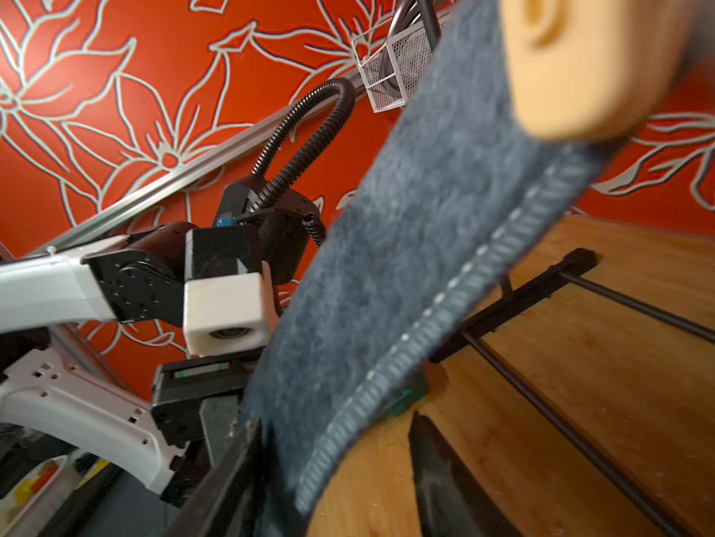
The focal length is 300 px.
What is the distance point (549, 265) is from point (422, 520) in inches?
23.21

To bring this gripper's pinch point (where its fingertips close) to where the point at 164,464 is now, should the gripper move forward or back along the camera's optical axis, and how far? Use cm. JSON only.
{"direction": "forward", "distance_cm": 22.2}

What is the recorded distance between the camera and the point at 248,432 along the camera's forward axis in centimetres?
8.3

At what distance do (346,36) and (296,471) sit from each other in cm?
64.6

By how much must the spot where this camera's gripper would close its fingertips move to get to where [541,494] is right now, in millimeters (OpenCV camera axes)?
(184, 155, 214)

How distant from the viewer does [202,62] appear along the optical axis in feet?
1.615

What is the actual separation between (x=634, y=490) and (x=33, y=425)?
0.589 metres

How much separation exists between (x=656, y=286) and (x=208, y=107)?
743 millimetres

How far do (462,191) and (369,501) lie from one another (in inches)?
16.25

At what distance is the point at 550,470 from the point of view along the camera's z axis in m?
0.323

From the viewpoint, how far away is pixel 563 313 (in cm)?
47.3

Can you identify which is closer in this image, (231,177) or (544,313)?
(544,313)

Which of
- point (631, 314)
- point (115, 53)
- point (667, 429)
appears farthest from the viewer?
point (115, 53)

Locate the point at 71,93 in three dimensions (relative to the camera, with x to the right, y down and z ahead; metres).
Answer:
(-0.472, -0.268, 0.455)

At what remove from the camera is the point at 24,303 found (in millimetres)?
249

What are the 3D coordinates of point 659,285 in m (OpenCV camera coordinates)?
(0.414, 0.021, 0.445)

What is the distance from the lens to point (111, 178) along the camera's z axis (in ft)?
1.656

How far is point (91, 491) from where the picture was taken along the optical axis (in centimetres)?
55.8

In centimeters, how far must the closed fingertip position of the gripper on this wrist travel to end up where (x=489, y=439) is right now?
34.6

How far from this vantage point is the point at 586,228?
61.1 cm

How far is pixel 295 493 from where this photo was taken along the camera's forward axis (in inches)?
2.91

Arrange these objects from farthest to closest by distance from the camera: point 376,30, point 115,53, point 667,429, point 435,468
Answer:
point 376,30 > point 115,53 > point 667,429 > point 435,468

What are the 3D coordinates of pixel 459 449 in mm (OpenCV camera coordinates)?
(121, 201, 375)

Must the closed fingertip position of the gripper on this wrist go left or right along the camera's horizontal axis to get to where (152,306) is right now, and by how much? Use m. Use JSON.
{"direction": "left", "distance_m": 0.170}

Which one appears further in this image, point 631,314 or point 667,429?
point 631,314

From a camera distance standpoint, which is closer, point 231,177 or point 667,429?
point 667,429

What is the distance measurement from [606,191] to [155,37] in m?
0.852
